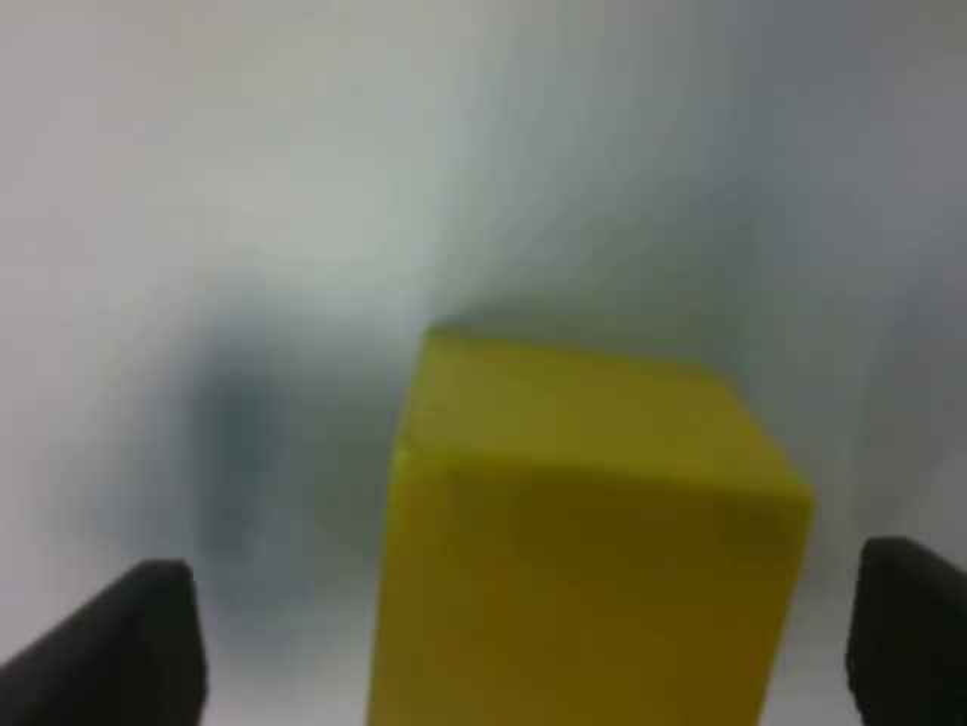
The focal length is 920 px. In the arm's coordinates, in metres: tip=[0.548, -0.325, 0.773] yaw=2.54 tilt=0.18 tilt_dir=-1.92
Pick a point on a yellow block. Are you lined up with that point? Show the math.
Yellow block: pixel (599, 522)
Where the gripper would land: (505, 593)
Offset right in the picture ≈ 0.008 m
Offset up in the picture ≈ 0.021 m
Picture right, in the arm's axes = (cos(yaw), sin(yaw)) = (cos(2.54), sin(2.54)) = (-0.824, 0.566)
Picture up, in the arm's axes = (-sin(yaw), cos(yaw)) = (-0.566, -0.824)
Move = offset right * picture right + offset up * picture up = 0.008 * (-0.824, 0.566) + 0.021 * (-0.566, -0.824) = (-0.018, -0.013) m
New position = tip + move = (0.548, -0.325) + (-0.018, -0.013) = (0.530, -0.338) m
Distance to move = sqrt((-0.018)^2 + (-0.013)^2) = 0.022 m
Lined up (within 0.02 m)? 0.022 >= 0.02, so no
